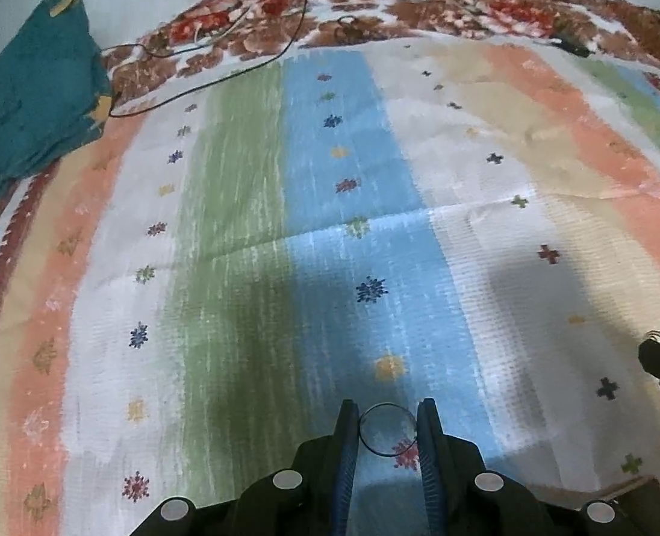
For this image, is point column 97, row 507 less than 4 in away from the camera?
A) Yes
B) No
B
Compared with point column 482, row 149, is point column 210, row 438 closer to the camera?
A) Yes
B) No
A
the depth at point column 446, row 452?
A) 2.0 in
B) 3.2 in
B
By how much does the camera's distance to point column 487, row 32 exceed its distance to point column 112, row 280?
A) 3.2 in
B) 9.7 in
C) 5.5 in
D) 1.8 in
B
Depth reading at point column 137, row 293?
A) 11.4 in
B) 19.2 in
A
